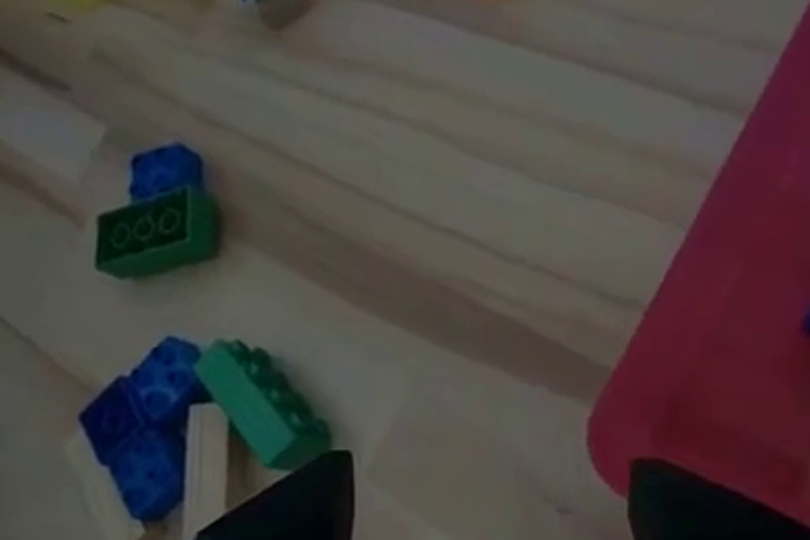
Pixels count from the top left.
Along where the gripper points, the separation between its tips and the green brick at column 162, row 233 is 25.7 cm.
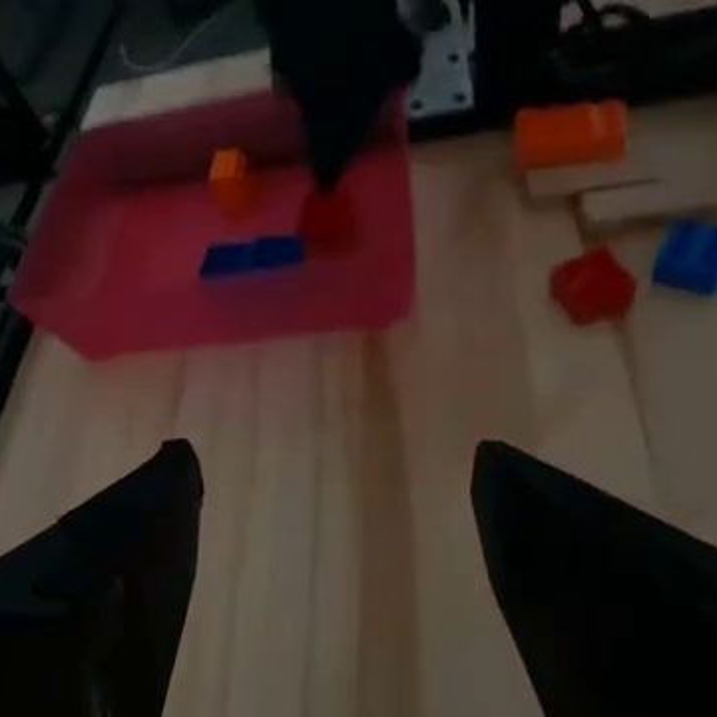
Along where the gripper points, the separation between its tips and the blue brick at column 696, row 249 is 24.8 cm.
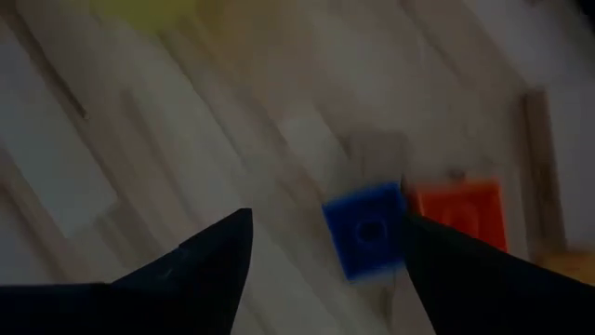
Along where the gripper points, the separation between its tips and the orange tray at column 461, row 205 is 1.0 cm.
